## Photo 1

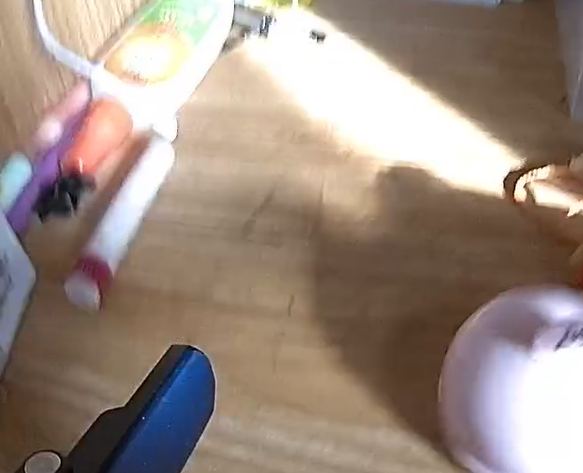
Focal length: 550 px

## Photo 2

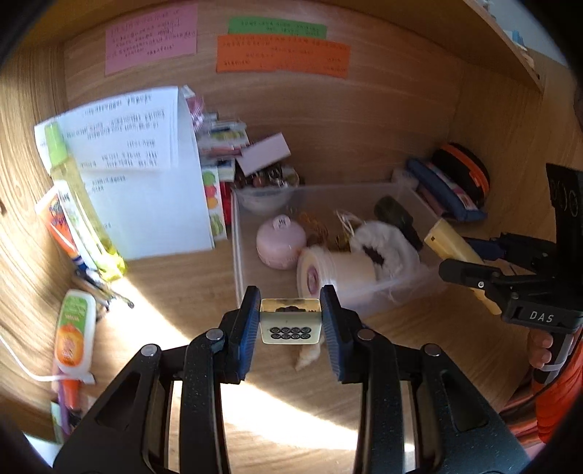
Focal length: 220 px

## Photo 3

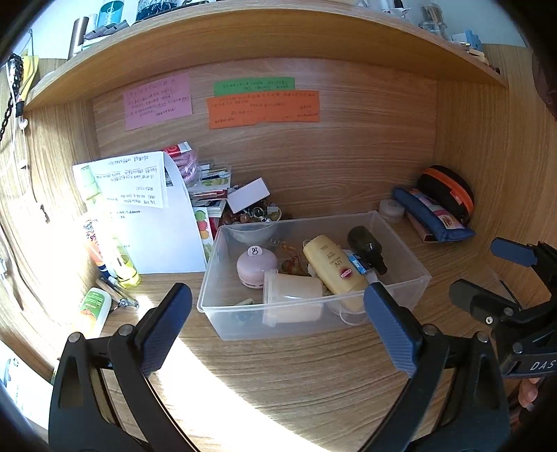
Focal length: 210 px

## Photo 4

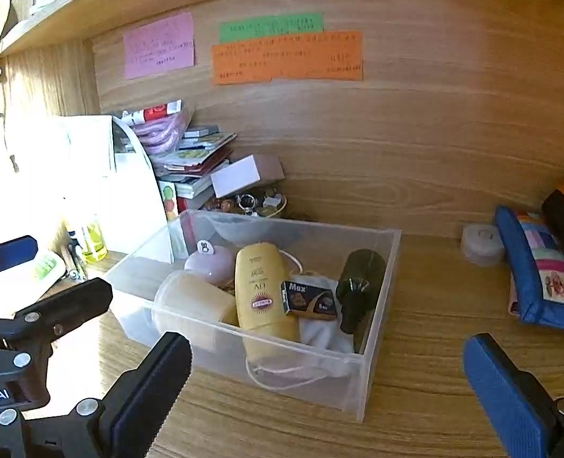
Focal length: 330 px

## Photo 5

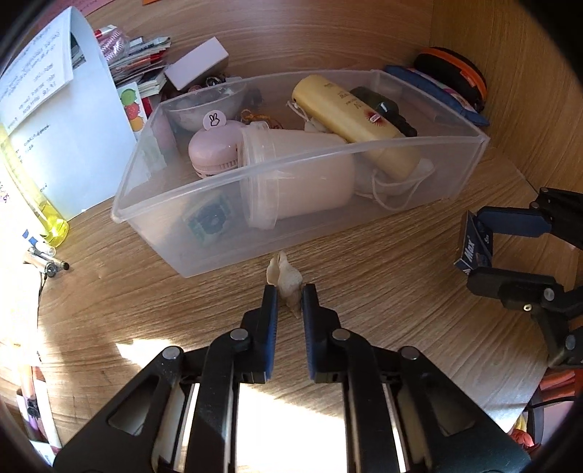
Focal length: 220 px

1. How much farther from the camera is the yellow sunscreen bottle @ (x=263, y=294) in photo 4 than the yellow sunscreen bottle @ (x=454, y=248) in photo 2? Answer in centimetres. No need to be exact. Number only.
11
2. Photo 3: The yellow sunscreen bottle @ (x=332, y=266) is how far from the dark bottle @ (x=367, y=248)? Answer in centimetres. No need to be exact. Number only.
9
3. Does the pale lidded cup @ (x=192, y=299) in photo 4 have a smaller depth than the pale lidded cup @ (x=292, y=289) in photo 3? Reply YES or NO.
NO
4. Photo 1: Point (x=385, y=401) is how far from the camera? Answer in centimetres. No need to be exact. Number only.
17
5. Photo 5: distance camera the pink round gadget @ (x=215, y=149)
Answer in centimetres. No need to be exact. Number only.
17
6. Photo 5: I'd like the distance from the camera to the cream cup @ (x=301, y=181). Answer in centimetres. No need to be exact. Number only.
10
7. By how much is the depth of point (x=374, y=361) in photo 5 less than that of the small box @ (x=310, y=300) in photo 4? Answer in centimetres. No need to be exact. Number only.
20
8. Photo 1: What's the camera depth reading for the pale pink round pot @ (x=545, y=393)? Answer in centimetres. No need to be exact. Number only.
12
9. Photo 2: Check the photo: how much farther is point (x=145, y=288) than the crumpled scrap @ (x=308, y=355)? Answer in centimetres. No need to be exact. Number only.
5
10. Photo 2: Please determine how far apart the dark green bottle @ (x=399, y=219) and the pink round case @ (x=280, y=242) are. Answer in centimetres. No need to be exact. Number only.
17
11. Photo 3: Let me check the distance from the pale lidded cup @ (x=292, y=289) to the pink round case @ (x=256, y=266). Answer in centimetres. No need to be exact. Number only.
8
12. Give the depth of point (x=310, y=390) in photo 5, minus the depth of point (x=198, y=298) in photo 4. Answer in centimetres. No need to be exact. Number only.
-17
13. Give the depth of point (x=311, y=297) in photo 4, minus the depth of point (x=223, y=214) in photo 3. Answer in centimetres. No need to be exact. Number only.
-11
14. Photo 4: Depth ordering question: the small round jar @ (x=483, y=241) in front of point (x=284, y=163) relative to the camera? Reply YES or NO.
YES
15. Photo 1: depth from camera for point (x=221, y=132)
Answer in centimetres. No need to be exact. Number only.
27
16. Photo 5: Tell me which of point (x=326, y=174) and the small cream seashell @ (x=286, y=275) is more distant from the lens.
small cream seashell @ (x=286, y=275)
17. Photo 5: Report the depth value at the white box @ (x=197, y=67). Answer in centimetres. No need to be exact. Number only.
18
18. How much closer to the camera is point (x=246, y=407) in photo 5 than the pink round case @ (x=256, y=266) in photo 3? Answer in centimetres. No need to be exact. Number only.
20
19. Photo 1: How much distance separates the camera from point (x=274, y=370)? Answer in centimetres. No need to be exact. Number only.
18
